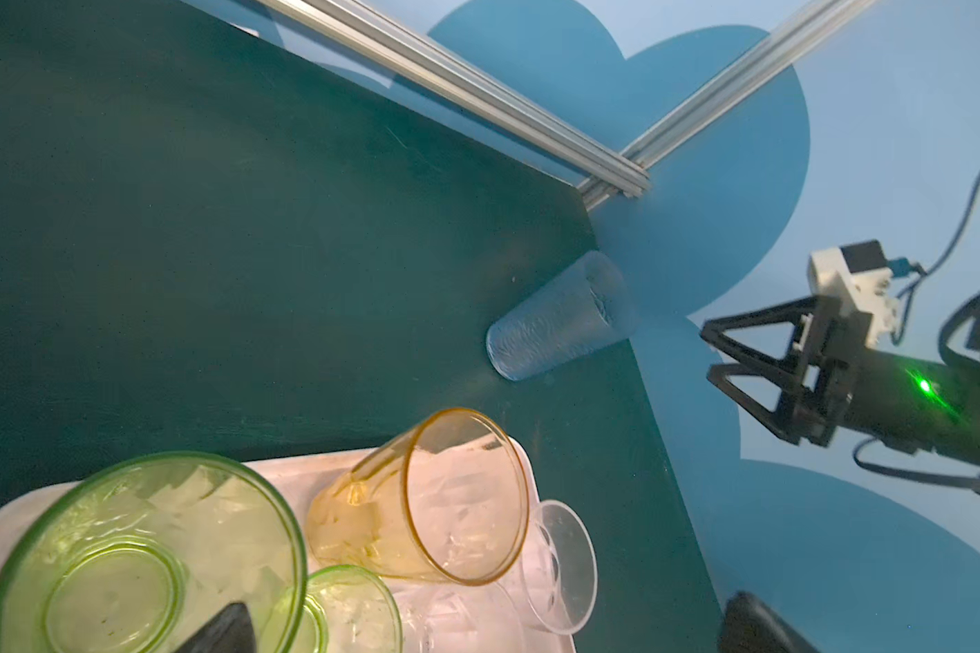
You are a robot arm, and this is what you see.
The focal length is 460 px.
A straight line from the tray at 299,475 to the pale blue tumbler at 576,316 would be 246 mm long.
